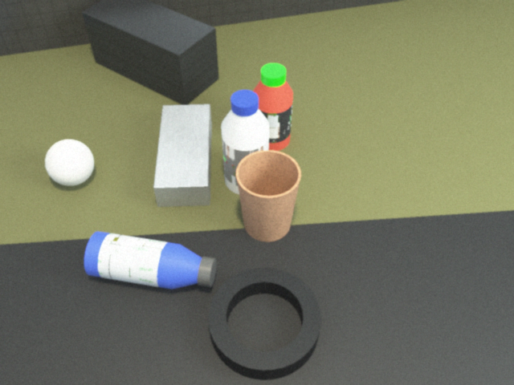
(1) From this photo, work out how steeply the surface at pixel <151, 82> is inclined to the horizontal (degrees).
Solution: ~90°
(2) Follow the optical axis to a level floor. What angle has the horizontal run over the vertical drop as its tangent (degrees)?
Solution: ~41°
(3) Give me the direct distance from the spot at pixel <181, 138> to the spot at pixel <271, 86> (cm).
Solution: ~13 centimetres
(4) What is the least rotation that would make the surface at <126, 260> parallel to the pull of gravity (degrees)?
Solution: ~55°
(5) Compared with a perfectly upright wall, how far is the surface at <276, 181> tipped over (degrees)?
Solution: ~5°
